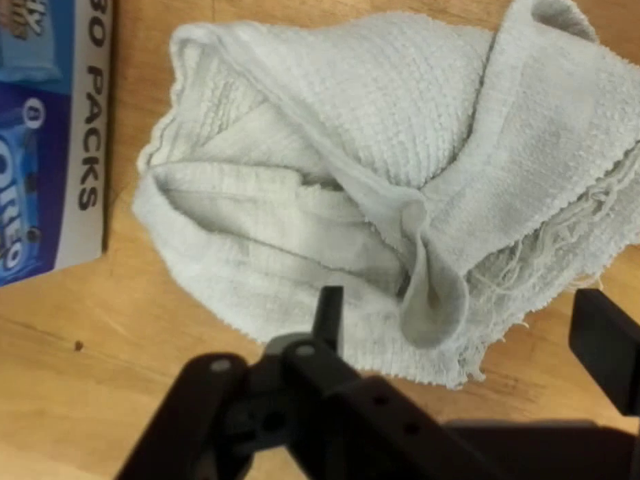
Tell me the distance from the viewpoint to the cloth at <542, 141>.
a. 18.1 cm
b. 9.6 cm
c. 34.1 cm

a.

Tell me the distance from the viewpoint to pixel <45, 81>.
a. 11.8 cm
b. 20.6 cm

b.

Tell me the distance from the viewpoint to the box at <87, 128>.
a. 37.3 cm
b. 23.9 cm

b.

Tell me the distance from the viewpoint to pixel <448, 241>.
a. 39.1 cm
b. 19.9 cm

b.

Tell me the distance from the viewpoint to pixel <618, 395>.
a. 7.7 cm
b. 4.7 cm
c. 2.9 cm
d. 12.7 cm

d.

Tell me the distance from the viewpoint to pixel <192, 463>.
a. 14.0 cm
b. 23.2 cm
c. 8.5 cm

c.

